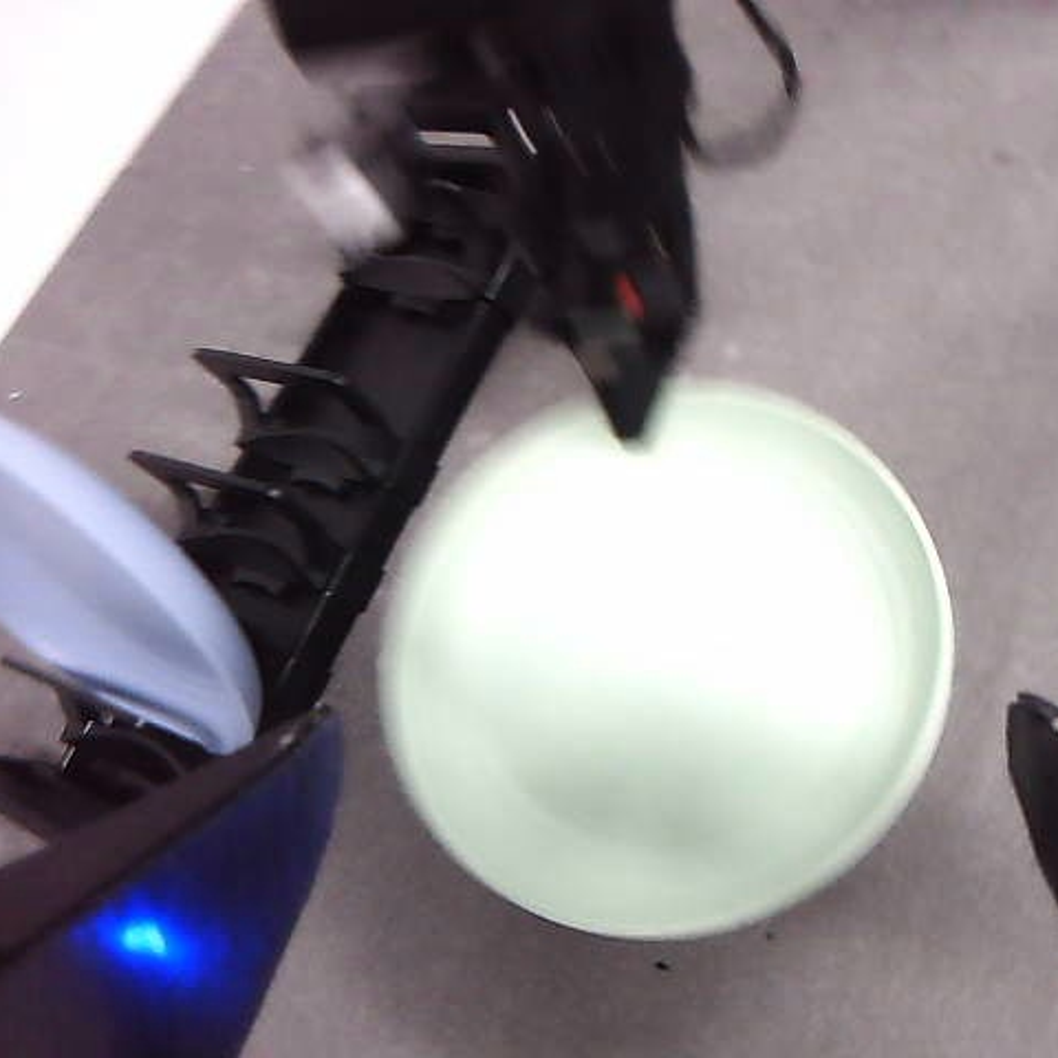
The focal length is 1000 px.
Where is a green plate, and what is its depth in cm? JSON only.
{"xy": [668, 651], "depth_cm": 35.3}
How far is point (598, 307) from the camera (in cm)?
33.7
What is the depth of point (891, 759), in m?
0.307
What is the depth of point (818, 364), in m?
0.459
